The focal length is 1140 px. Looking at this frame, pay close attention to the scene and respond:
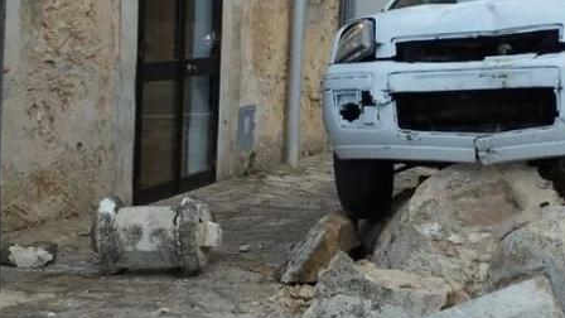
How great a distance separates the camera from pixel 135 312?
5658 mm

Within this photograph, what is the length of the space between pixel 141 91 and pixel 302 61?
298 cm

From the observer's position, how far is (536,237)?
15.7 ft

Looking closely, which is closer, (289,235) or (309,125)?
(289,235)

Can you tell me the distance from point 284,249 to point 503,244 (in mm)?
2480

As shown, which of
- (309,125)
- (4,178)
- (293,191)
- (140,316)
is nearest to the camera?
(140,316)

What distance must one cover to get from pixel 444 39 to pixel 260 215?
2877 millimetres

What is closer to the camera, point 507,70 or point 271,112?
point 507,70

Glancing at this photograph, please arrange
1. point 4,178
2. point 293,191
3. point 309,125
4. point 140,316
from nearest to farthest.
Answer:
point 140,316, point 4,178, point 293,191, point 309,125

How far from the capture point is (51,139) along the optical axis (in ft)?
25.0

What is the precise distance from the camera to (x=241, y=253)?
7121 millimetres

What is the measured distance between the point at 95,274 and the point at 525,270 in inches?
107

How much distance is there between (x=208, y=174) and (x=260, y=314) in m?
4.07

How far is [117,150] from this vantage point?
27.3 feet

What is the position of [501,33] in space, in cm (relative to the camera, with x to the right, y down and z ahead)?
(114, -65, 586)

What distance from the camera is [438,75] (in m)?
5.81

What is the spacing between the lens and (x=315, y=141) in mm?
11941

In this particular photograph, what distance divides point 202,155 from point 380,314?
4.77m

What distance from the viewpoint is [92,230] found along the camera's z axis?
6.35m

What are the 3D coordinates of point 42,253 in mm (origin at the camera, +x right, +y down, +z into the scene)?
(-1395, 545, 6706)

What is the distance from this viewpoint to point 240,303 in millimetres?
5883

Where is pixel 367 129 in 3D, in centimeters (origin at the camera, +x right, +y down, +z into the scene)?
(46, -16, 609)

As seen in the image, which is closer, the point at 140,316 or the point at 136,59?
the point at 140,316
